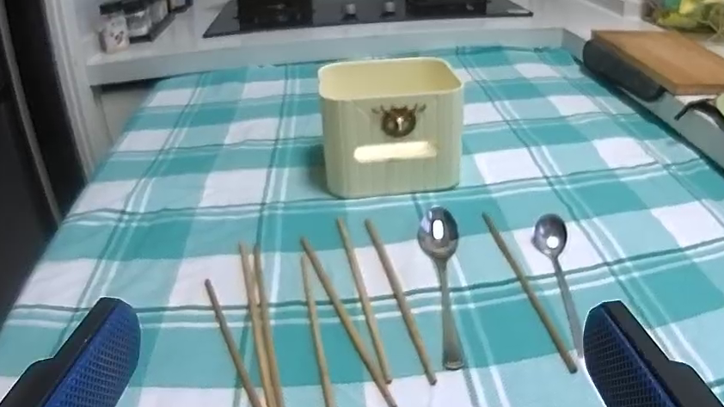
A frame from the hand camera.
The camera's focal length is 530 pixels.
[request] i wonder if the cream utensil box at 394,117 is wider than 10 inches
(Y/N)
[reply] N
